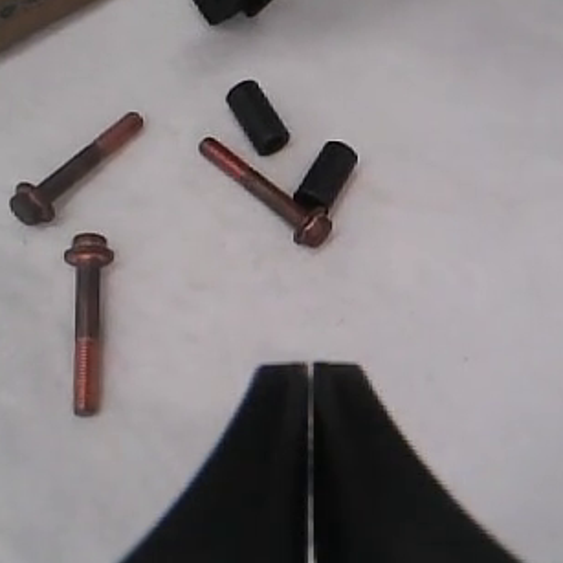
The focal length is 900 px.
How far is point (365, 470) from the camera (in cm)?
8.8
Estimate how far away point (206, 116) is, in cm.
44.5
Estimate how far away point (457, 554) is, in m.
0.074
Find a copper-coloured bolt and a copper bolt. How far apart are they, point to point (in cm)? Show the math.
Copper-coloured bolt: at (32, 202), depth ≈ 38.8 cm
Copper bolt: at (312, 224), depth ≈ 40.4 cm
Gap in the image plane ≈ 12.1 cm
Depth gap = 40.4 - 38.8 = 1.6 cm
Straight-line distance = √(gap in the image plane² + depth gap²) = √(12.1² + 1.6²) = 12.2 cm
